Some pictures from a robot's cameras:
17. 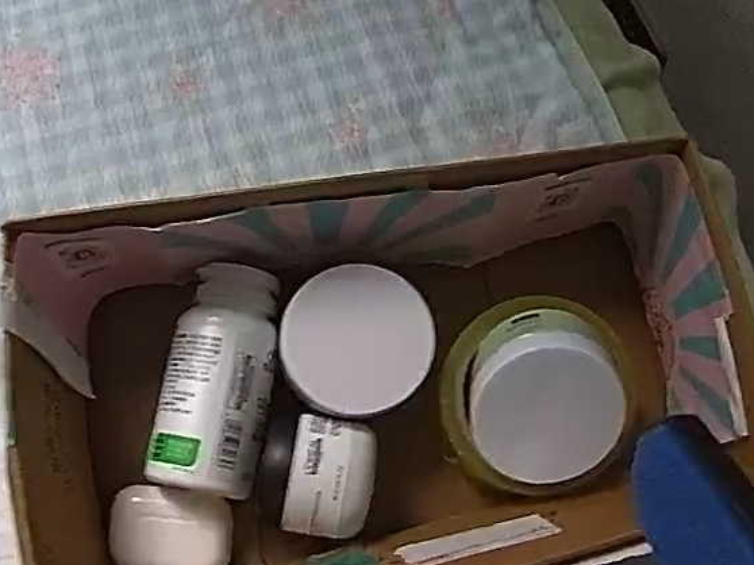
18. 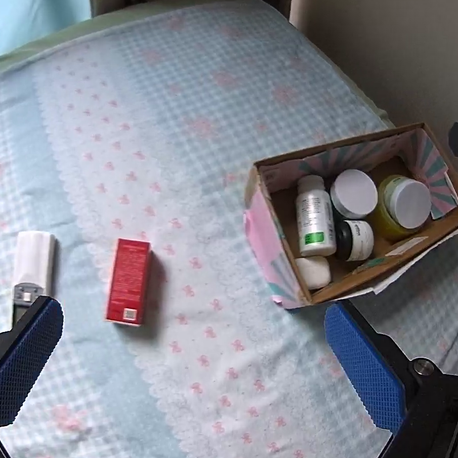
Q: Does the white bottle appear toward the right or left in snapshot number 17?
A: left
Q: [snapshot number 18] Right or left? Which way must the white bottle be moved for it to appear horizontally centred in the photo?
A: left
